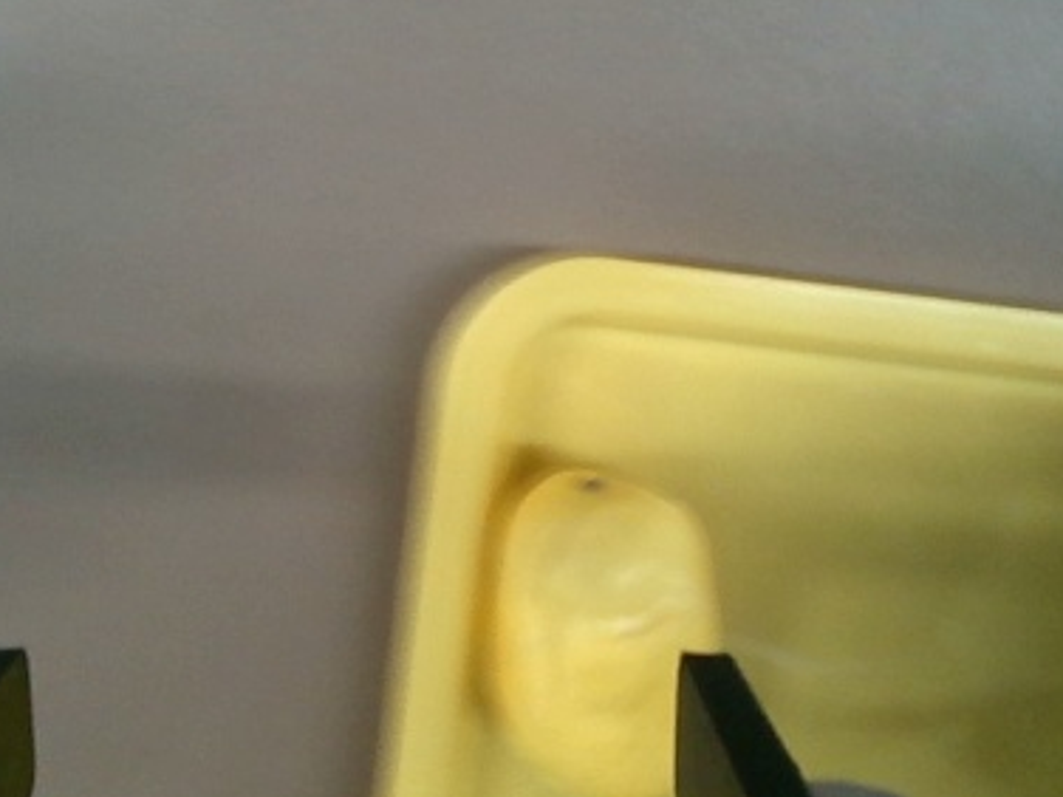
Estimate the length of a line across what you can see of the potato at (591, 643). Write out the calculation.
True size ≈ 7.3 cm
Opposite edges: (549, 776), (641, 491)
Size in pixels = √((641 - 549)² + (776 - 491)²) = 299 px
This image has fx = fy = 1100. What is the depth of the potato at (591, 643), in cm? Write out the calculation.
Depth = focal length × true size / size in pixels = 1100 × 7.3 / 299 = 26.9 cm
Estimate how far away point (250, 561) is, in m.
0.303
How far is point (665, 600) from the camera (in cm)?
26.3
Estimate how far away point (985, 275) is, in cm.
27.8
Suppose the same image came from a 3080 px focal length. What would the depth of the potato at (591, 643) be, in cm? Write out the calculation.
Depth = focal length × true size / size in pixels = 3080 × 7.3 / 299 = 75.2 cm
